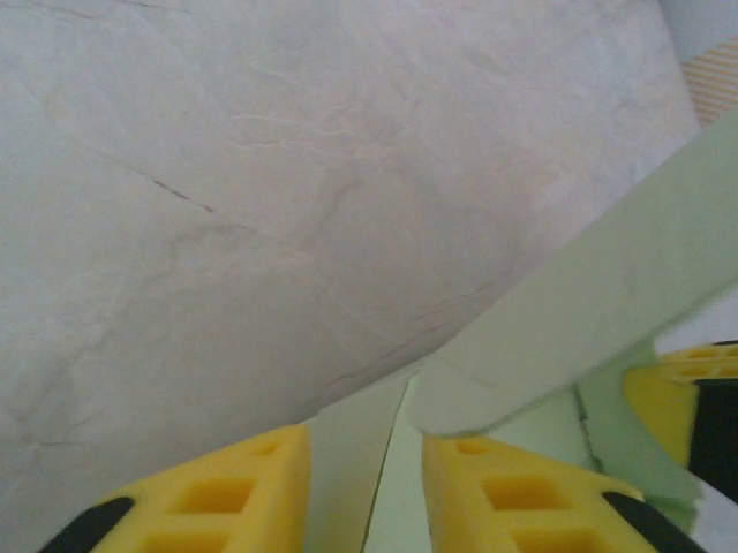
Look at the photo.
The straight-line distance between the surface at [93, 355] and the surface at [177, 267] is 3.0 centimetres.
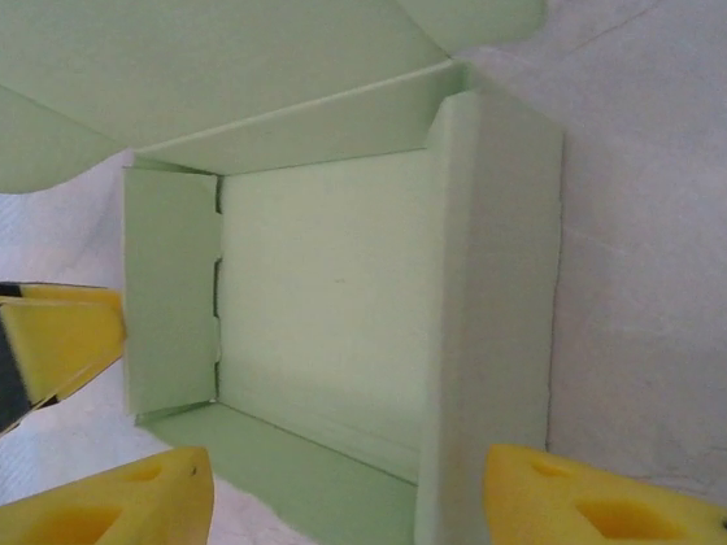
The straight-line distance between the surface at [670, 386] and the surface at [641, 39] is 7.3 centimetres.
